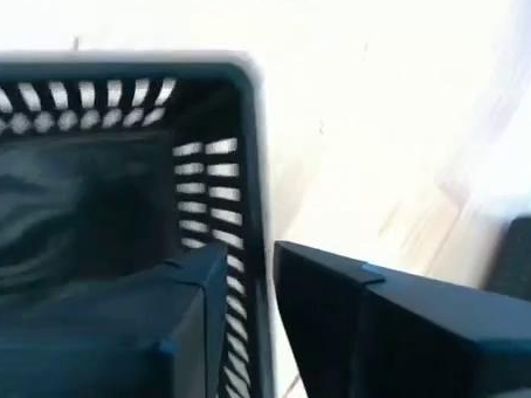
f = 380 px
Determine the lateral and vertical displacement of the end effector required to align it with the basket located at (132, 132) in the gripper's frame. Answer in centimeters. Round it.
Left by 4 cm, up by 3 cm

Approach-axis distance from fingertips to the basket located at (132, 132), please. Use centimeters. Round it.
4 cm

